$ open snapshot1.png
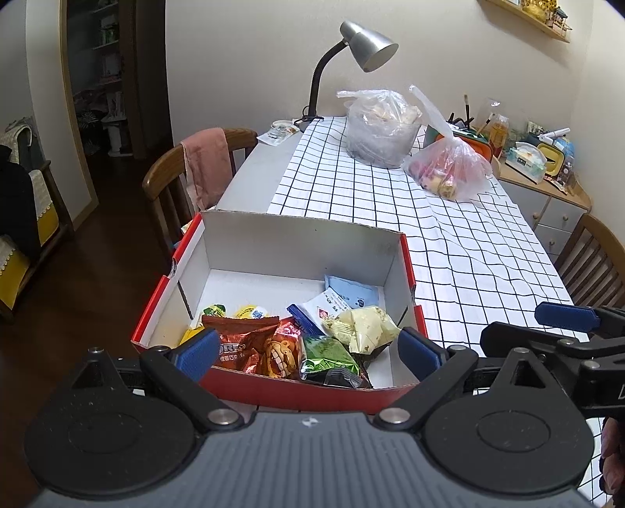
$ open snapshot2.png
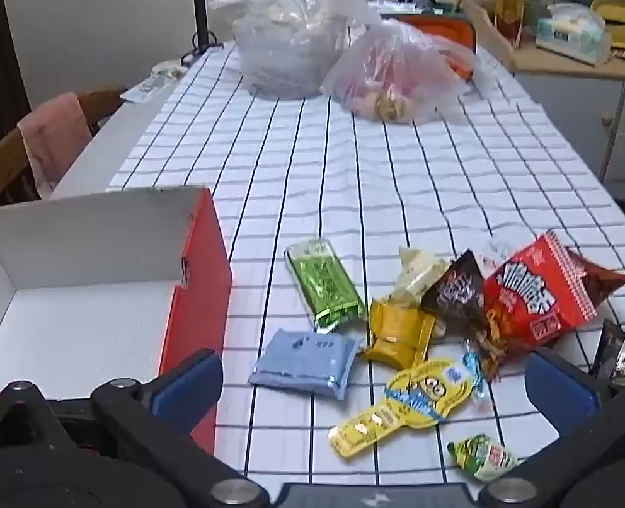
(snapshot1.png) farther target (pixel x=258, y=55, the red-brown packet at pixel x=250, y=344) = pixel x=258, y=55
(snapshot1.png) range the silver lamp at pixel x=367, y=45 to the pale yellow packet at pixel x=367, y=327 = 77.4 centimeters
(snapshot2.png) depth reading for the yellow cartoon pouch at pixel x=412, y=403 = 34.3 centimeters
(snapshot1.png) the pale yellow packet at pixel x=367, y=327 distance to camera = 30.2 centimeters
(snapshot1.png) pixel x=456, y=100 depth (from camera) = 94.7 centimeters
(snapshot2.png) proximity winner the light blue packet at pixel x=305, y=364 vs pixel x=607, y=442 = pixel x=607, y=442
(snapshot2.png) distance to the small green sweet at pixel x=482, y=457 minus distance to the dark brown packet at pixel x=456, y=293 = -7.5 centimeters
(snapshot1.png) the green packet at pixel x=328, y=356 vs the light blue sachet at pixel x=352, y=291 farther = the light blue sachet
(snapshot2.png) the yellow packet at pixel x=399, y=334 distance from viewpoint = 37.8 centimeters
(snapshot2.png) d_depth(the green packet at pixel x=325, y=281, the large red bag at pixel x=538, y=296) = 9.7 centimeters
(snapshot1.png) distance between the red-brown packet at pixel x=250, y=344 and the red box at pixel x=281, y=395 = 7.0 centimeters
